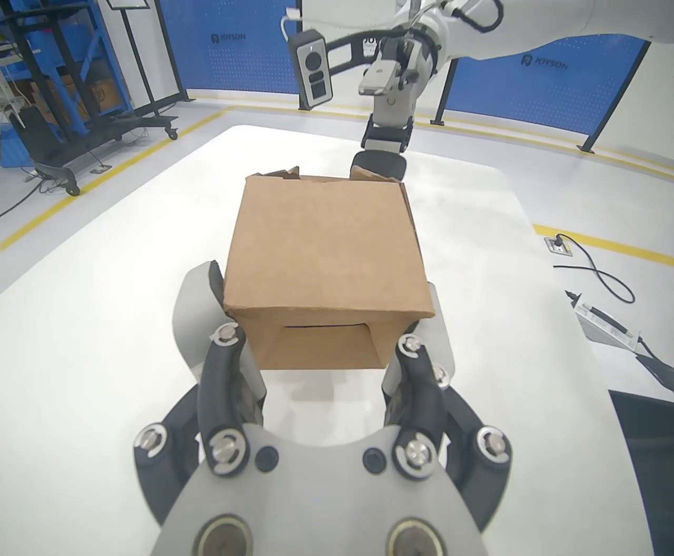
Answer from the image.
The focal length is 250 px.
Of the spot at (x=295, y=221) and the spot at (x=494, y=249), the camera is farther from the spot at (x=494, y=249).
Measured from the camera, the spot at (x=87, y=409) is 17.2 centimeters away.
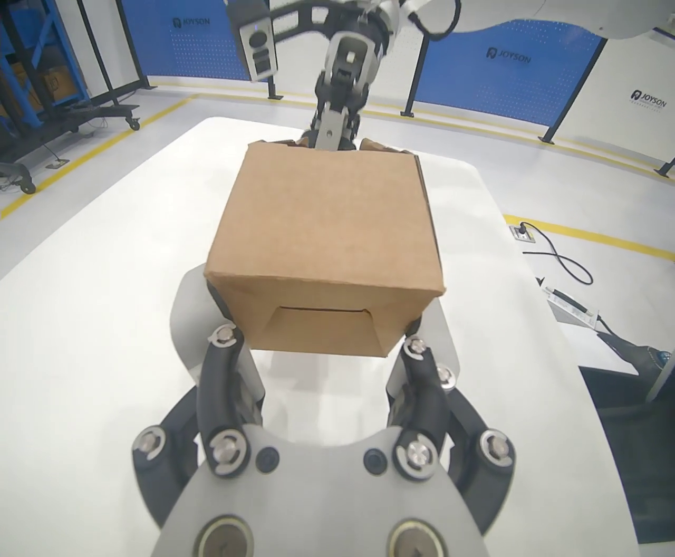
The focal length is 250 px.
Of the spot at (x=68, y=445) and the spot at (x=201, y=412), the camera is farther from the spot at (x=68, y=445).
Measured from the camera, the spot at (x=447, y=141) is 223.3 centimeters away.
